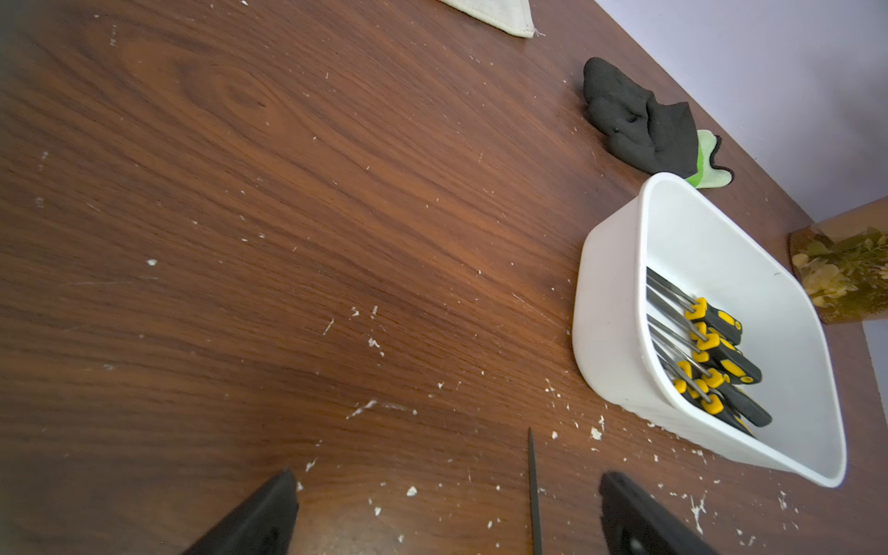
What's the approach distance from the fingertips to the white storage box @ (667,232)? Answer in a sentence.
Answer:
I'd say 20.0 cm.
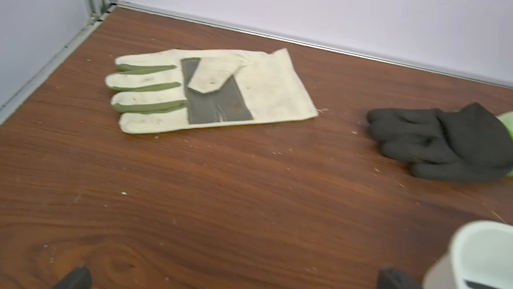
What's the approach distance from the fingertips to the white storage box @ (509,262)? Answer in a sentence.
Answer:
I'd say 9.5 cm.
